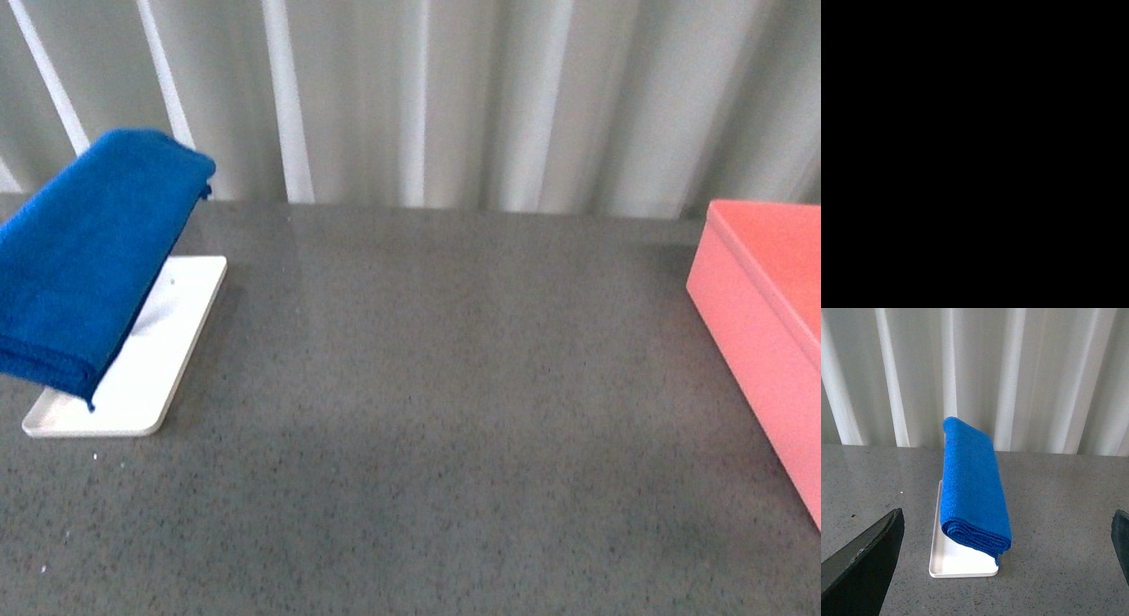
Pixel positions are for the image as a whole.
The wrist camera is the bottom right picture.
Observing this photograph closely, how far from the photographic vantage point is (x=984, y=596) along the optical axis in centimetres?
36.3

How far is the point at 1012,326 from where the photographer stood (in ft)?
1.83

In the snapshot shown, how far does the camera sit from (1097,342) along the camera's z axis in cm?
56.7

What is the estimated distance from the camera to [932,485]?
58.8 cm

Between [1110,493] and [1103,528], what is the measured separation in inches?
5.06

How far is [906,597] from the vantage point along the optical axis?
1.175ft

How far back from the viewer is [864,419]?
71.4cm

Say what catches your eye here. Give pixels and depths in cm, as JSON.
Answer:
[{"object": "towel", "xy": [972, 484], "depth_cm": 35.9}]

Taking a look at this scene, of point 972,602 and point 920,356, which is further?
point 920,356

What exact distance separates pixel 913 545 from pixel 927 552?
0.097ft

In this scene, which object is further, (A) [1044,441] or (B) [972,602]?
(A) [1044,441]

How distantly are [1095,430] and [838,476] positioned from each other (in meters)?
0.70

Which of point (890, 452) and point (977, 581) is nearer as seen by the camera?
point (977, 581)

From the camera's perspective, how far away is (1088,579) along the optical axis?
1.284 feet

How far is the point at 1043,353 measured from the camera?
1.996 feet

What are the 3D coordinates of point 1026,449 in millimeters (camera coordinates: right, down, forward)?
(154, -37, 763)

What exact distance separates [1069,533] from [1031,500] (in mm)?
109

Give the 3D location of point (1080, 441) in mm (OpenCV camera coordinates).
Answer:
(316, -62, 758)
